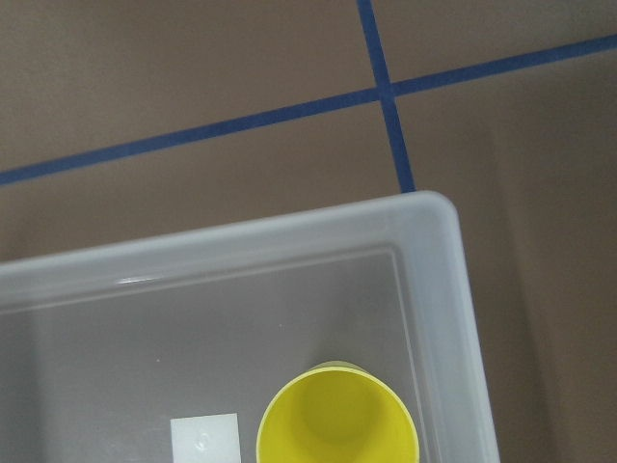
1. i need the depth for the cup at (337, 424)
Approximately 28.4 cm.
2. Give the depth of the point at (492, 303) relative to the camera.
I'd say 29.5 cm.
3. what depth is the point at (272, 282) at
Approximately 30.2 cm.
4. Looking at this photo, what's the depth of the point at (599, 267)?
That's 29.3 cm.
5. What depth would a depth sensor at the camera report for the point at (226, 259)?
30.6 cm or so.
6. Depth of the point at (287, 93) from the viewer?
Depth: 31.7 cm.
